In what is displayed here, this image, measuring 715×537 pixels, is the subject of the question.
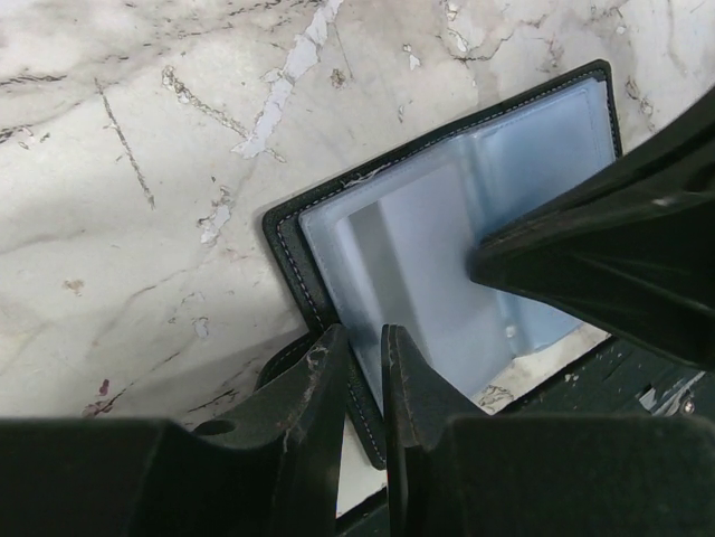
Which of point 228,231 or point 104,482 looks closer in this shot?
point 104,482

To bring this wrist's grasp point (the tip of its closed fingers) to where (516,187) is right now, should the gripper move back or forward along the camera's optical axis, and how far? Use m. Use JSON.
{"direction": "forward", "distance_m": 0.031}

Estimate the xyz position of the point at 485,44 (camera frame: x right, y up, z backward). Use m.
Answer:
(0.048, 0.084, -0.179)

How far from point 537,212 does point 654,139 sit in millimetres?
39

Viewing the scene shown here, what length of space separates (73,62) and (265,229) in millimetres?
60

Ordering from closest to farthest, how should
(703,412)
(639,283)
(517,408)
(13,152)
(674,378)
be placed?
(13,152) → (639,283) → (517,408) → (674,378) → (703,412)

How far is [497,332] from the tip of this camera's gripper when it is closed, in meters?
0.069

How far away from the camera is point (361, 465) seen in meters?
0.177

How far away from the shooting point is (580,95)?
18.8 centimetres

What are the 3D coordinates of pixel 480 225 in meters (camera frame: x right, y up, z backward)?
(0.046, 0.016, -0.178)

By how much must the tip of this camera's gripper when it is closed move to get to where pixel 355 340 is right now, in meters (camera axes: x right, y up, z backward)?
(-0.004, -0.003, -0.012)

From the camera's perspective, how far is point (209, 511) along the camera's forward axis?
42mm

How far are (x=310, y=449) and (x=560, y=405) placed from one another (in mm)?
202

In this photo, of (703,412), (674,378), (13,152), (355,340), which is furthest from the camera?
(703,412)

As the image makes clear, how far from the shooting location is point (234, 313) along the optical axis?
0.474 ft

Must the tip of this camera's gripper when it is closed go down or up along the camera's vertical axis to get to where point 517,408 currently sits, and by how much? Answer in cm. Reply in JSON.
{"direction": "down", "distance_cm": 4.5}

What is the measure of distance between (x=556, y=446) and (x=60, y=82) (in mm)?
130

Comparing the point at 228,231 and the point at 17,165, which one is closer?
the point at 17,165

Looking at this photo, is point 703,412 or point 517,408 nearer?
point 517,408

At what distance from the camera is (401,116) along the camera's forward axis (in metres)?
0.165

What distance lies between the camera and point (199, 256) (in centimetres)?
13.7

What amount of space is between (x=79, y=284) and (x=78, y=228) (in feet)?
0.045

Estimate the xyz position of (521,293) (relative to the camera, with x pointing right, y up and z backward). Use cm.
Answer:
(5.7, -0.9, -16.6)

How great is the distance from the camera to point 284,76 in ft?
0.468

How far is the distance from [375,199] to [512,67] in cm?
8.5

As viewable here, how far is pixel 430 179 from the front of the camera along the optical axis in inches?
6.54

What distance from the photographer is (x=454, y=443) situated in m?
0.033
